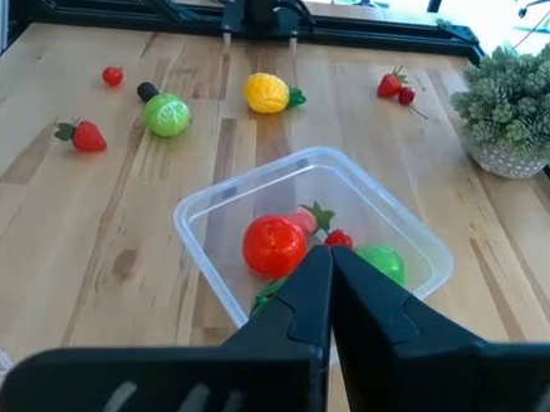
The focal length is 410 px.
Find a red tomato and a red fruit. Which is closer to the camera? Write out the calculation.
Red tomato: pixel (275, 241), depth ≈ 33.4 cm
Red fruit: pixel (82, 133), depth ≈ 43.2 cm
Compare the depths: 33.4 < 43.2
Closer to the camera: red tomato
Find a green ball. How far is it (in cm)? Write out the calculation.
Pixel: (166, 111)
Opposite edges: (150, 99), (181, 130)
Size in the image = √((181 − 150)² + (130 − 99)²) = 44 px
Real size ≈ 5.0 cm
Depth = focal length × real size ÷ size in the image = 410 × 5.0 ÷ 44 = 46.6 cm
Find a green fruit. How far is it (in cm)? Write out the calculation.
Pixel: (378, 254)
Opposite edges: (366, 245), (403, 272)
Size in the image = √((403 − 366)² + (272 − 245)²) = 46 px
Real size ≈ 3.7 cm
Depth = focal length × real size ÷ size in the image = 410 × 3.7 ÷ 46 = 33.0 cm
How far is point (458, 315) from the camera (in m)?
0.361
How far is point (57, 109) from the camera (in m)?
0.494
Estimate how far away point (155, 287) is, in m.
0.345
